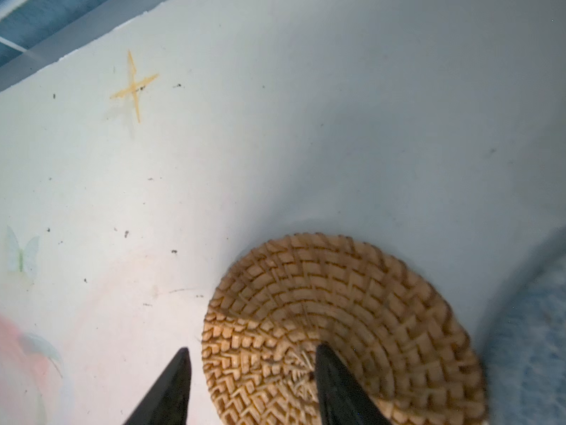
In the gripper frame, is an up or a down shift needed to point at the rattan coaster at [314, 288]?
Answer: up
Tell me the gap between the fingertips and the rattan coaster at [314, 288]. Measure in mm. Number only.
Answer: 37
